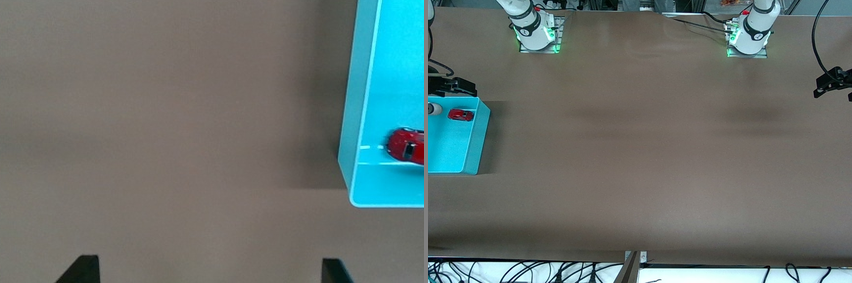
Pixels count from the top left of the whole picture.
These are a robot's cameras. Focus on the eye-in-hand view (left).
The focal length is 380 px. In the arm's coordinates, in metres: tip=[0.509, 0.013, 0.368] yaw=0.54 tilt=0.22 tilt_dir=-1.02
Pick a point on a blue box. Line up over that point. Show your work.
Blue box: at (360, 79)
Spot straight below the gripper: (226, 84)
Gap right in the image ≈ 0.158 m
Gap up in the image ≈ 0.019 m
Image right, in the arm's axes = (cos(yaw), sin(yaw)) = (cos(0.54), sin(0.54)) = (0.858, 0.514)
Image up, in the arm's axes = (-sin(yaw), cos(yaw)) = (-0.514, 0.858)
Move = gap right × image right + gap up × image up = 0.158 × (0.858, 0.514) + 0.019 × (-0.514, 0.858) = (0.126, 0.098) m
Goal = tip + move = (0.509, 0.013) + (0.126, 0.098) = (0.635, 0.111) m
Length of the move = √(0.126² + 0.098²) = 0.160 m
Lined up before moving (within 0.02 m)? 0.160 ≥ 0.02, so no
